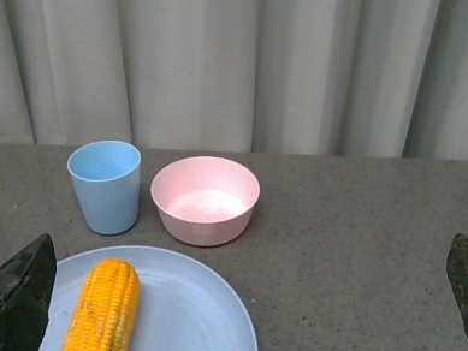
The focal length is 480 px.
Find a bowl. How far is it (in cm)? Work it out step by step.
Location: (206, 194)
Edges: (154, 201), (256, 201)
Span in the image = 256 - 154 = 102 px
Actual span ≈ 11.4 cm
Distance from the camera = focal length · actual span / span in the image = 480 · 11.4 / 102 = 53.6 cm
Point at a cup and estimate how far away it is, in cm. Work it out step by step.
Location: (104, 168)
Edges: (104, 141), (104, 233)
Span in the image = 233 - 141 = 92 px
Actual span ≈ 10.4 cm
Distance from the camera = focal length · actual span / span in the image = 480 · 10.4 / 92 = 54.3 cm
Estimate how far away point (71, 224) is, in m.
0.55
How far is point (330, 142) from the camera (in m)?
0.69
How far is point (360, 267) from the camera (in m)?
0.49
